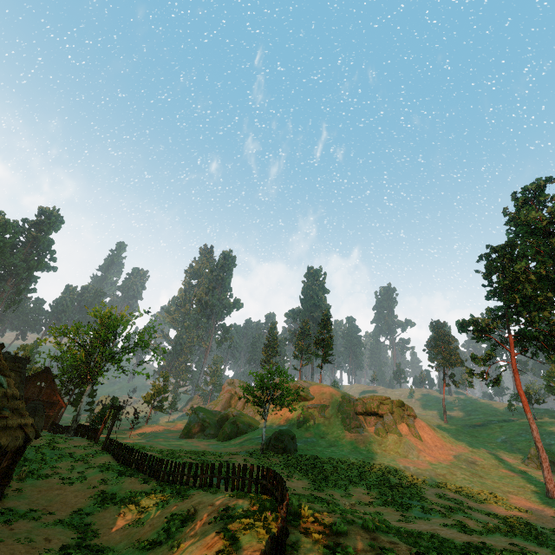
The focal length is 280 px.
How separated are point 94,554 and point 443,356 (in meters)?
74.0

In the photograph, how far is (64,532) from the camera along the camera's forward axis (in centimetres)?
1347

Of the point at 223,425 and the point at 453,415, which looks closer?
the point at 223,425

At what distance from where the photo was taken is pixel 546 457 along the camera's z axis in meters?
28.8

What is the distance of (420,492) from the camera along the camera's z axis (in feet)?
81.5

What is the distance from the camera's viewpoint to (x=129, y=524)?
14.0 meters

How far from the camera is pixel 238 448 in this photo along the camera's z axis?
1417 inches

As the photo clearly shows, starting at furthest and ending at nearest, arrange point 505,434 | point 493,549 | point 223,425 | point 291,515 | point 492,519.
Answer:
point 505,434 → point 223,425 → point 492,519 → point 493,549 → point 291,515

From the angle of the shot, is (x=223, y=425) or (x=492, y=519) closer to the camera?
(x=492, y=519)

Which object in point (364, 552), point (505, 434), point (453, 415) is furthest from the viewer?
point (453, 415)

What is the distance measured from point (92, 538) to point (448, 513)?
23.4 metres

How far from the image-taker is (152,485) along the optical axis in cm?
1750

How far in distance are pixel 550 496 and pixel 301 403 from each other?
31.7m

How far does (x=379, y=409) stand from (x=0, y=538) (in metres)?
45.1

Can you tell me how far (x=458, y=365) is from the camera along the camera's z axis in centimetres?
6456

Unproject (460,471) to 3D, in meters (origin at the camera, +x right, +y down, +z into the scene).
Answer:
(21.52, 22.74, 32.56)

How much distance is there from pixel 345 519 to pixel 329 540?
2024 millimetres

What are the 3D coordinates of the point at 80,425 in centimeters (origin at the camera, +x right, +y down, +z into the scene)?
(-2368, 1775, 3331)

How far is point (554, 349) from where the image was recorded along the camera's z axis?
3281 cm

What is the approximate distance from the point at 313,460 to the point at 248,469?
969cm

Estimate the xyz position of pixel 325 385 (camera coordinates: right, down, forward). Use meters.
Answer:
(9.33, 20.92, 53.78)

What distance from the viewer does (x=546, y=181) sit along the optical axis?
4322 centimetres
